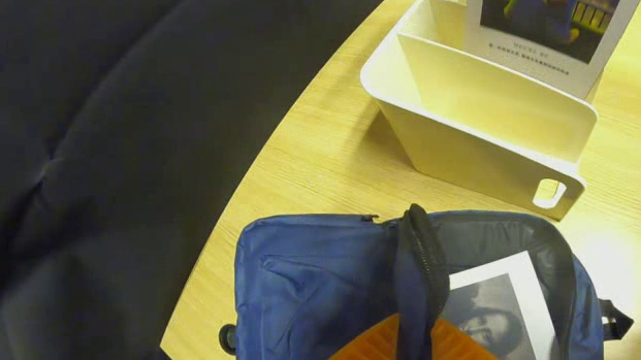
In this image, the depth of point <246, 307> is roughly 363 millimeters.
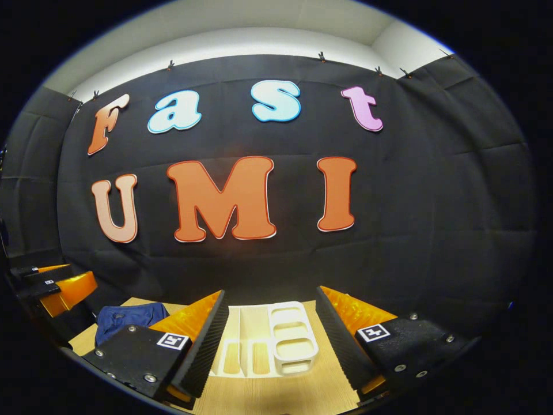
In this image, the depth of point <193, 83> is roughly 548 millimeters.
